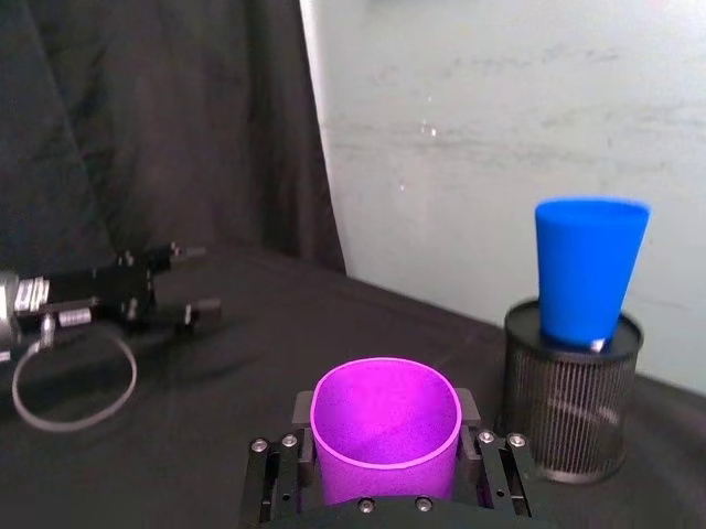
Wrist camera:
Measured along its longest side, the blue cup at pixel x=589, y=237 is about 97 millimetres.
